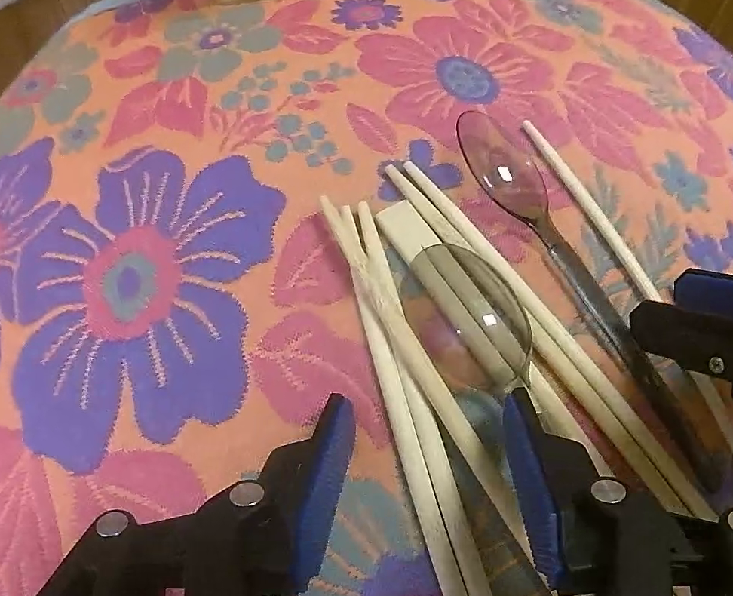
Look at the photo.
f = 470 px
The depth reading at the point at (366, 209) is 16.0 centimeters.
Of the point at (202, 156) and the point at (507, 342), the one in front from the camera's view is the point at (507, 342).
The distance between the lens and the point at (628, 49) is 23.5 centimeters.
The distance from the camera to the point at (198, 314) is 14.3 centimeters.
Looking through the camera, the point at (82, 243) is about 15.3 centimeters away.
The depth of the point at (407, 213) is 15.9 centimeters.
